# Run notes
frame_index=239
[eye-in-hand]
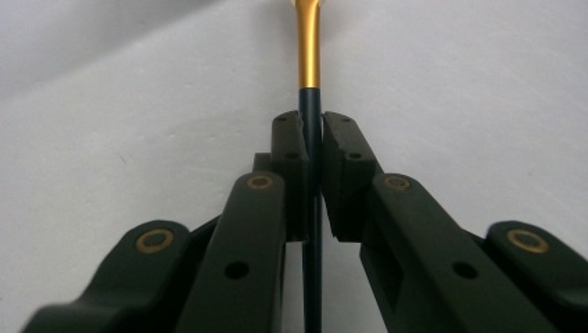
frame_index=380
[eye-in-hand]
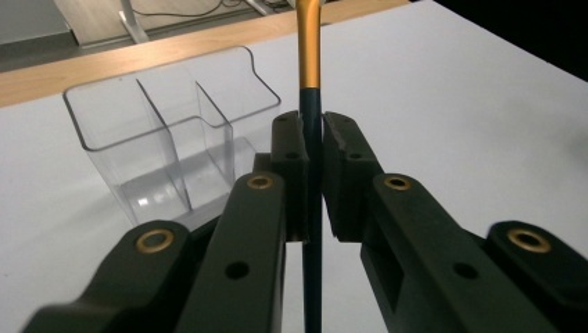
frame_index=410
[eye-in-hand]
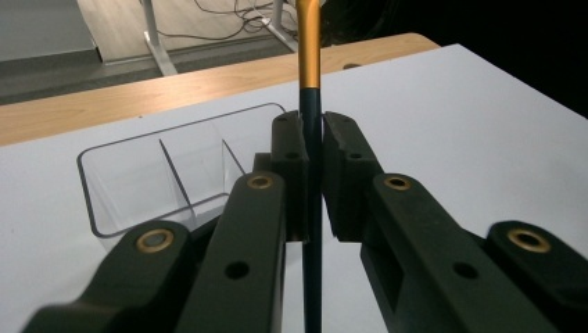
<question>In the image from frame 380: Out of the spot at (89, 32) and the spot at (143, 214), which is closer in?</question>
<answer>spot at (143, 214)</answer>
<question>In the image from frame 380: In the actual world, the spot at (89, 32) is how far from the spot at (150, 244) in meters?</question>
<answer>1.896</answer>
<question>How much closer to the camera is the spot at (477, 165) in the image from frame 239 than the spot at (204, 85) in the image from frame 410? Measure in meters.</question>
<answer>0.298</answer>
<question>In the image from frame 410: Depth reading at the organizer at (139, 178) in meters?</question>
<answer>0.192</answer>
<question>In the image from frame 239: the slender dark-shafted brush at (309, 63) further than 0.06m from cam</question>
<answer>Yep</answer>
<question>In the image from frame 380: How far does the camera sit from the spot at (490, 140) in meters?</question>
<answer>0.357</answer>
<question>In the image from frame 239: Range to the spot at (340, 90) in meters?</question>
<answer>0.126</answer>
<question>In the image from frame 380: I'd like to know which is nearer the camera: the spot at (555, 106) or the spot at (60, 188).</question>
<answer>spot at (60, 188)</answer>
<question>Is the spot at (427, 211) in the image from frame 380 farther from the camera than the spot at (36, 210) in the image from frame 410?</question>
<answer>Nope</answer>
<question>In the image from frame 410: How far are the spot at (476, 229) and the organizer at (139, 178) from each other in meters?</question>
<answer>0.302</answer>
